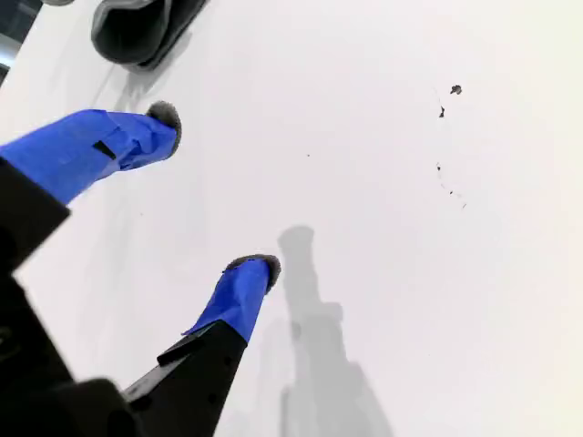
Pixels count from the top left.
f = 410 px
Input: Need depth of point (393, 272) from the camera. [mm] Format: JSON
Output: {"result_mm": 146}
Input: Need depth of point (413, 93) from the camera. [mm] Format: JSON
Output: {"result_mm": 150}
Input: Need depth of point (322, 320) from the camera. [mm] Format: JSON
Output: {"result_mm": 161}
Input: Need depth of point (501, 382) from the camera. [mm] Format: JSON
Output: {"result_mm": 119}
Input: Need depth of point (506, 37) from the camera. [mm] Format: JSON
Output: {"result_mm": 132}
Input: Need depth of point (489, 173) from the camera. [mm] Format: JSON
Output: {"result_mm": 130}
